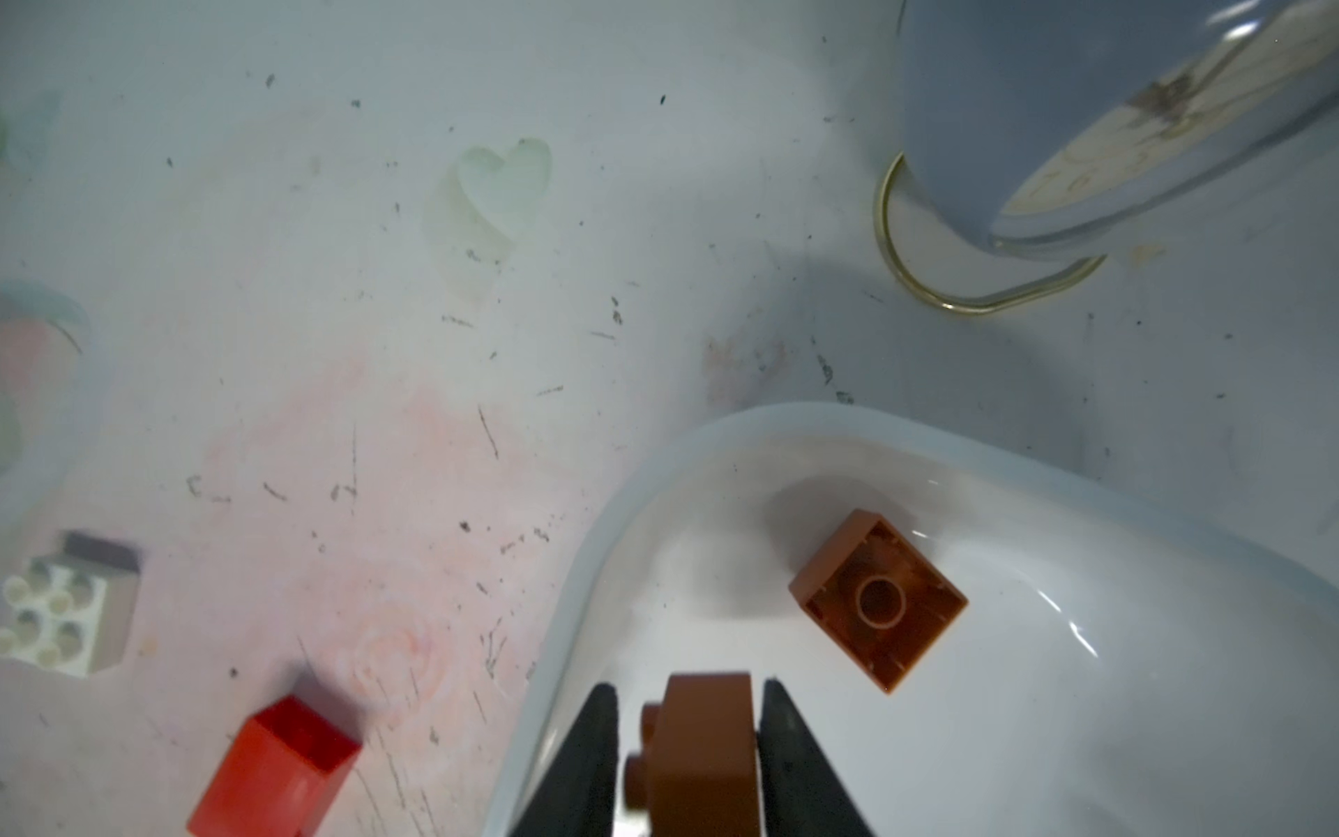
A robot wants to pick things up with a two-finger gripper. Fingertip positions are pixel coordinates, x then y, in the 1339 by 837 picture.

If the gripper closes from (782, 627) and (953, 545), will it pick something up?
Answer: No

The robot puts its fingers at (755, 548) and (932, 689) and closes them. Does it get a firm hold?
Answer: Yes

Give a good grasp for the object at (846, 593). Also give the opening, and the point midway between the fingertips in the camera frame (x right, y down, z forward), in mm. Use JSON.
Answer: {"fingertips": [[750, 576], [988, 600]], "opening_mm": 69, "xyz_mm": [56, 43, 141]}

